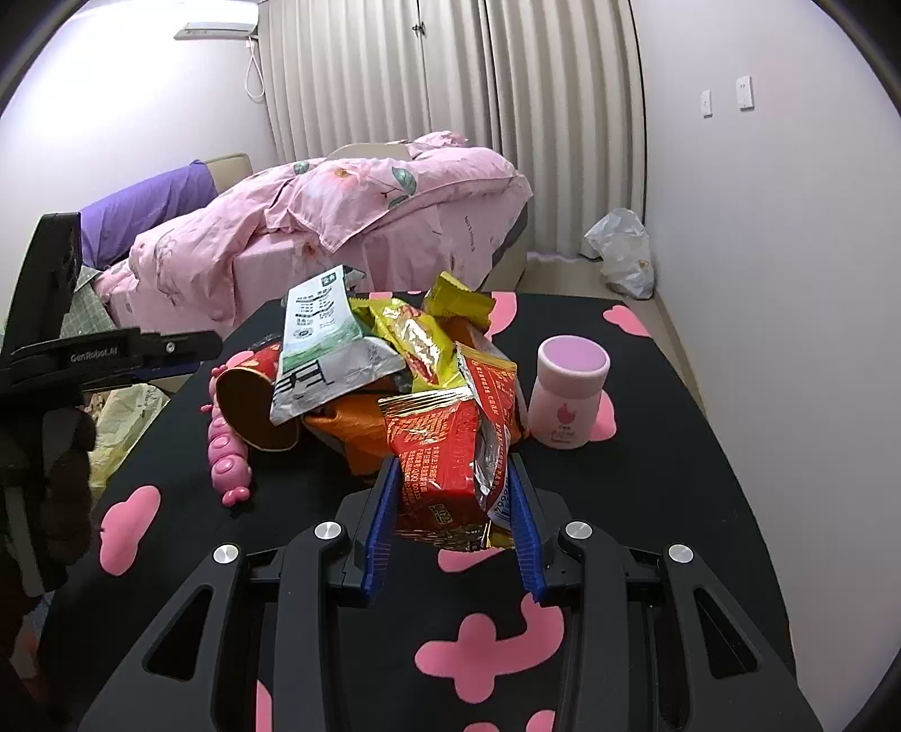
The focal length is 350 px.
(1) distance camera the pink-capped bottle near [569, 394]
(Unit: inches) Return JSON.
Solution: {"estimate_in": 8.4}
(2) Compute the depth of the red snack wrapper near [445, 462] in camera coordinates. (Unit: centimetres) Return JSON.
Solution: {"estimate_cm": 11.4}
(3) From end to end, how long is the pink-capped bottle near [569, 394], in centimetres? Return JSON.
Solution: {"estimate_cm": 8.0}
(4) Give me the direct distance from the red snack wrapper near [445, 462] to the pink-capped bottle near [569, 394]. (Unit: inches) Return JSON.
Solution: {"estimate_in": 5.0}
